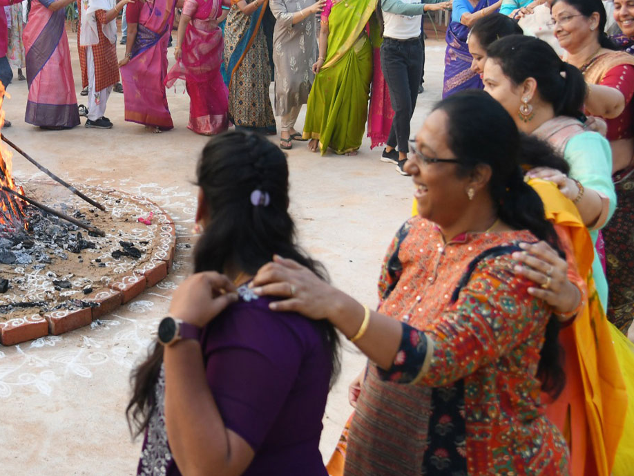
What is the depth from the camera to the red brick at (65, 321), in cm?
406.2
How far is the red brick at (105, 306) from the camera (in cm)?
428.1
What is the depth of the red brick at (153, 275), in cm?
471.1
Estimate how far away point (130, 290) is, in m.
4.473
